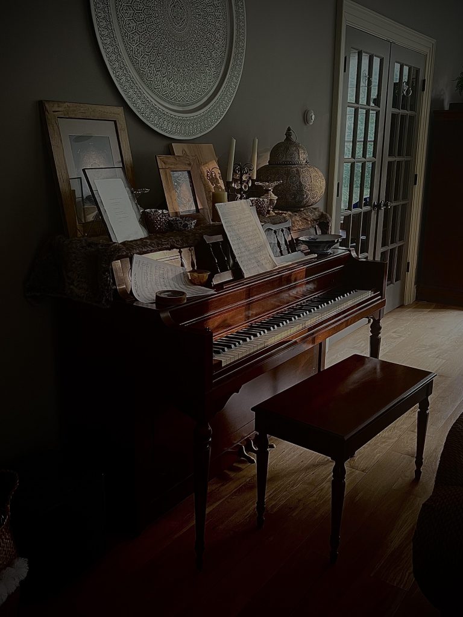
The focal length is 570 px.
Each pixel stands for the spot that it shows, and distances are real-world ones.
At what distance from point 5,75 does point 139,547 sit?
167 cm

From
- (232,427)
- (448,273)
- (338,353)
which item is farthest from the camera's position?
(448,273)

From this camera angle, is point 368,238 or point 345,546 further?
point 368,238

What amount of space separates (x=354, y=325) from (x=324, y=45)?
2083 mm

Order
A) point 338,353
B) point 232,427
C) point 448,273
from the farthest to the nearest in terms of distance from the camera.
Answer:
point 448,273, point 338,353, point 232,427

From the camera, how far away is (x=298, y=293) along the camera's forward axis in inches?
98.6

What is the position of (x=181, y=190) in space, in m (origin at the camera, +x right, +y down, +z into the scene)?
(-0.21, -0.50, 2.42)

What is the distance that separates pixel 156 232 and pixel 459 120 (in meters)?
3.75

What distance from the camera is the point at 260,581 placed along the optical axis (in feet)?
6.04

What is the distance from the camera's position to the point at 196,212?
247 centimetres

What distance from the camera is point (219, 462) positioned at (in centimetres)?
245

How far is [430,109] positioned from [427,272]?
1461 millimetres

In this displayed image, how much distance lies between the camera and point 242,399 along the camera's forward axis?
2512 mm

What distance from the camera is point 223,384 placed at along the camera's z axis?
1830 millimetres

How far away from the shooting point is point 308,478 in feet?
7.99

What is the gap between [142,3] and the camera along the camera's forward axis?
2.25m

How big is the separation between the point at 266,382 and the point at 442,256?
3.23 meters

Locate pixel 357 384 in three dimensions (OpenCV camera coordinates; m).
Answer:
(0.48, 0.29, 2.19)

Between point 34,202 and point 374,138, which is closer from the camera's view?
point 34,202

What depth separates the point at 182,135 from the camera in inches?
101

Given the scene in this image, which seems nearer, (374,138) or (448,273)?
(374,138)

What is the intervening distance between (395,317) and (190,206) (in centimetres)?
295

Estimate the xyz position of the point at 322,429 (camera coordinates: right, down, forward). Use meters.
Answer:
(0.29, 0.39, 1.83)
